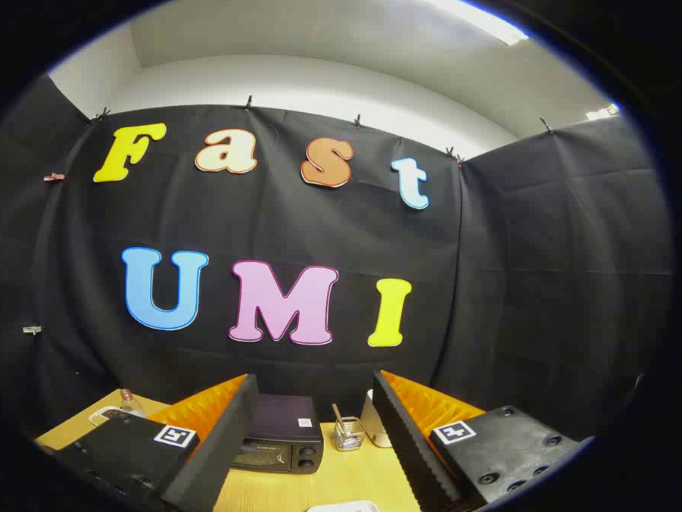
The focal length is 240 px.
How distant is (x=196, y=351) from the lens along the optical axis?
0.64m

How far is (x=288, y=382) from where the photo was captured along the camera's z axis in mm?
717

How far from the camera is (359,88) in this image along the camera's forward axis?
122.3 centimetres

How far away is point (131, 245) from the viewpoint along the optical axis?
58.7 cm

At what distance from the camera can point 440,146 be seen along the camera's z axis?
1.09m

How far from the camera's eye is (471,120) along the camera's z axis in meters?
1.57

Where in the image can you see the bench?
[273,504]

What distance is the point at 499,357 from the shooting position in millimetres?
674

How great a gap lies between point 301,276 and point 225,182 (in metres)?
0.44

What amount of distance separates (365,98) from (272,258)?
1.31m

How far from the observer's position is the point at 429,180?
0.97 m

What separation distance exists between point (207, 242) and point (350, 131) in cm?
74.1

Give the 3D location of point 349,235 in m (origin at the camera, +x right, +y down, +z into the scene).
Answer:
(0.029, -0.078, 0.830)

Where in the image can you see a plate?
(322,510)

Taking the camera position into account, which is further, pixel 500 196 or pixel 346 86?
pixel 346 86

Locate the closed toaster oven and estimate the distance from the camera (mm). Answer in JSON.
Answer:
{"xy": [281, 441], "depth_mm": 352}

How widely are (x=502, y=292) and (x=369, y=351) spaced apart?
1.846 ft

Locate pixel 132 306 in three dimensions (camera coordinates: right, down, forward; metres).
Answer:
(-0.696, 0.187, 0.574)

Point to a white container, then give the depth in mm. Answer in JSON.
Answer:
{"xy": [374, 426], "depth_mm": 574}

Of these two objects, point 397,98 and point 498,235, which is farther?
point 397,98

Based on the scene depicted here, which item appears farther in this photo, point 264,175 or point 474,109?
point 474,109
